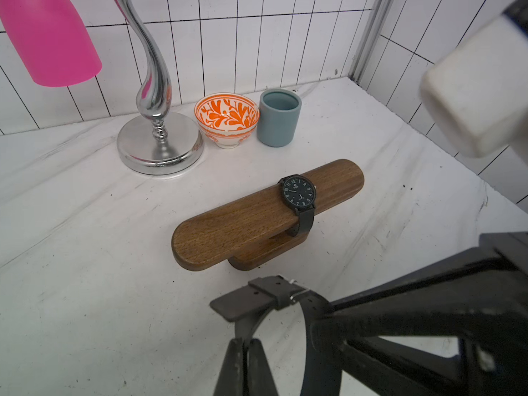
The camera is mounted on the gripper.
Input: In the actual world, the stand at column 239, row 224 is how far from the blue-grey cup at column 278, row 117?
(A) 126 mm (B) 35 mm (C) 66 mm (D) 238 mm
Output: D
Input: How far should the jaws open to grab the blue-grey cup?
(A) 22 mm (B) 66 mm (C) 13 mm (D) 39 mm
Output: B
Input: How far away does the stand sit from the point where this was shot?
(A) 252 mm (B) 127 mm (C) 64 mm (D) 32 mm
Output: A
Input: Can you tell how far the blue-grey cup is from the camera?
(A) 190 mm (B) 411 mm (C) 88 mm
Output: B
